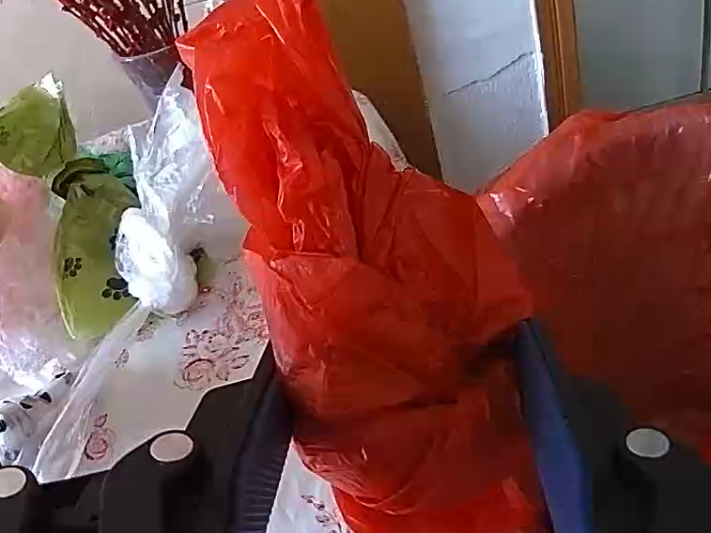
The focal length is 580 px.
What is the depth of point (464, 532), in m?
0.106
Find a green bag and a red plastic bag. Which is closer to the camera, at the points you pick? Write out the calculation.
Green bag: pixel (28, 132), depth ≈ 31.4 cm
Red plastic bag: pixel (389, 284), depth ≈ 10.3 cm
Depths: 10.3 < 31.4
Closer: red plastic bag
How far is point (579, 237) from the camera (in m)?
0.284
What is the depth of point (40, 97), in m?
0.323
